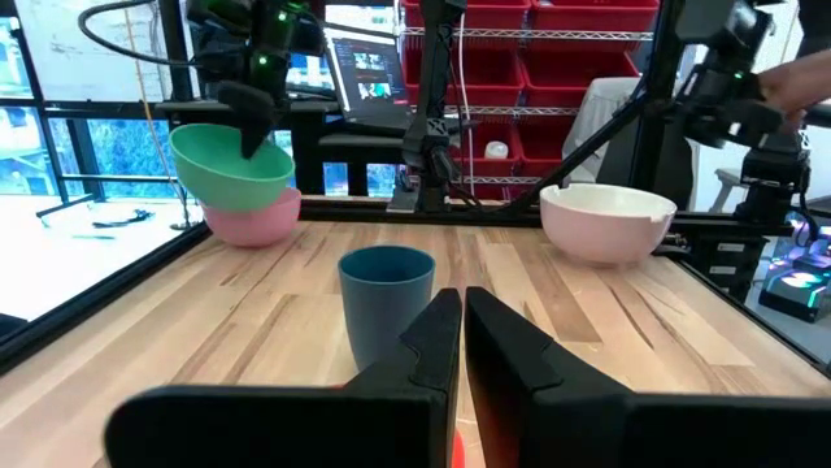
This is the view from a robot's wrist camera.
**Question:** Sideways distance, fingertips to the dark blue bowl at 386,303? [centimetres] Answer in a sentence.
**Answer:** For the fingers to line up with the dark blue bowl at 386,303, the hand should shift 3.4 centimetres to the left.

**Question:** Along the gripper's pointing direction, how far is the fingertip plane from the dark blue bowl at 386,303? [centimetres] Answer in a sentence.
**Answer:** For the fingertips to be even with the dark blue bowl at 386,303, the arm must advance 17.2 centimetres.

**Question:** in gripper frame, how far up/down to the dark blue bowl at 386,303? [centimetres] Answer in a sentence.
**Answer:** The up/down move of the end effector in its own frame that lines it up with the dark blue bowl at 386,303 is 9.1 centimetres down.

